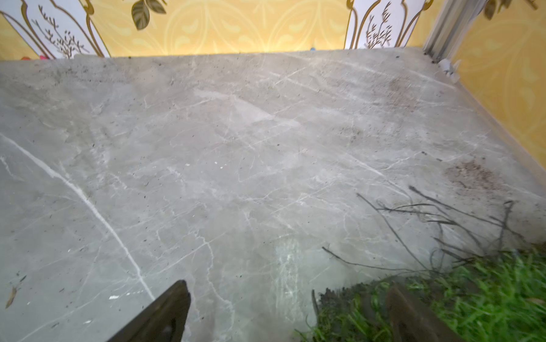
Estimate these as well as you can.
> how far away is the spot at pixel <72, 244> from the spot at pixel <314, 82>
I need it in cm. Leave out the unit.
31.7
> how far away is the spot at pixel <155, 138> from the spot at pixel <494, 250>
I need it in cm. Leave out the unit.
33.7
> how far away is the spot at pixel <420, 235> from the spot at pixel <518, 104>
I need it in cm. Leave out the unit.
23.4
